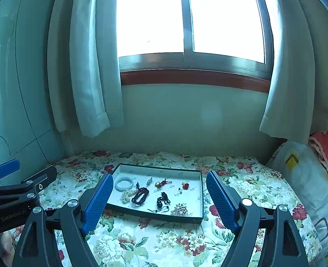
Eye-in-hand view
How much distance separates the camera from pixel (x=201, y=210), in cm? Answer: 34.8 cm
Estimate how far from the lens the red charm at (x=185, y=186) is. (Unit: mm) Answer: 466 mm
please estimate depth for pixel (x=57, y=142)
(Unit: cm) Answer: 74.5 cm
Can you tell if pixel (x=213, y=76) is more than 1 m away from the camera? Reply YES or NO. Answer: NO
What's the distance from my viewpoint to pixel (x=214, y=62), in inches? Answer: 26.8 in
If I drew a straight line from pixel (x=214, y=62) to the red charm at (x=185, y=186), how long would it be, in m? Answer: 0.652 m
